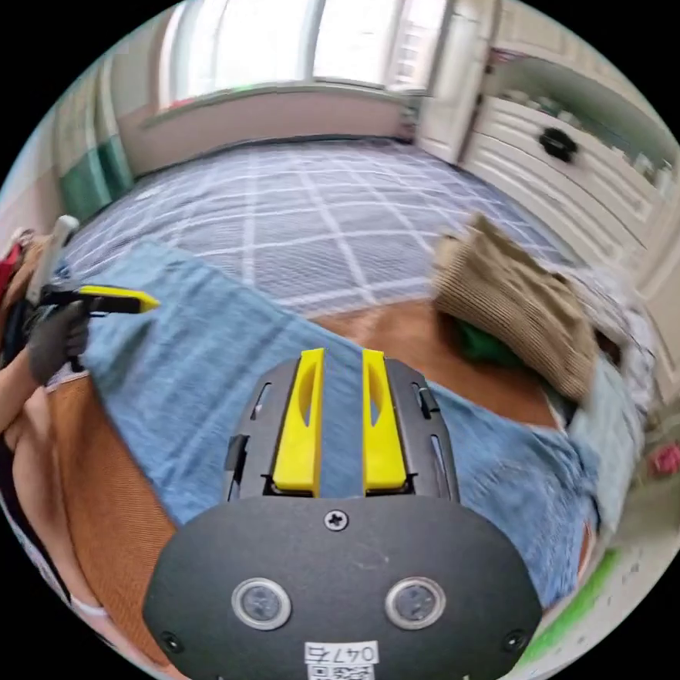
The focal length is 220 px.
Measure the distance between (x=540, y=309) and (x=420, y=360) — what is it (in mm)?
252

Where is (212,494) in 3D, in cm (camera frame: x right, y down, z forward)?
(-15.4, 17.6, 19.1)

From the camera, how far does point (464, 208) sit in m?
0.674

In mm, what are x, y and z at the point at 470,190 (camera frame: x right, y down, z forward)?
(628, -760, 820)

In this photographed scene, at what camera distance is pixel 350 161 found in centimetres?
87.9

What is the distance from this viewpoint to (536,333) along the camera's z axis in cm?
27.3

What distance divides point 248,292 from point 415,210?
0.559m

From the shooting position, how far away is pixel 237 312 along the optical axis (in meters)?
0.350

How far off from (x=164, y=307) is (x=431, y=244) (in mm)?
609

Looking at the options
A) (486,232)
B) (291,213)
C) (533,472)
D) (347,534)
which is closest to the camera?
(347,534)

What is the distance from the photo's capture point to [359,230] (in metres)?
0.505

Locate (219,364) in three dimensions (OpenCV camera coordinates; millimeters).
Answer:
(-176, 33, 290)

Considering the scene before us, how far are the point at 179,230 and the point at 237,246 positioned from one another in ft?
0.853

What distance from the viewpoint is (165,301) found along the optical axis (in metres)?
0.348

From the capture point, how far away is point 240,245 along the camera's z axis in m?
0.460

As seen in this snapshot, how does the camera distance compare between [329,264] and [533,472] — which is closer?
[533,472]

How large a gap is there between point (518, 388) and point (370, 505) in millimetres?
392

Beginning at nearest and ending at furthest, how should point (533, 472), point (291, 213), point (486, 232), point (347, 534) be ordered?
point (347, 534) < point (533, 472) < point (486, 232) < point (291, 213)

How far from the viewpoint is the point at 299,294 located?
381 millimetres

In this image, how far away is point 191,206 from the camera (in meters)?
0.590

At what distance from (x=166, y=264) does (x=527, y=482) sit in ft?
2.734

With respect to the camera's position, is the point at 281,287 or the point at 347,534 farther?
the point at 281,287

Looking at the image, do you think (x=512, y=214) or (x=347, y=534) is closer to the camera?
(x=347, y=534)
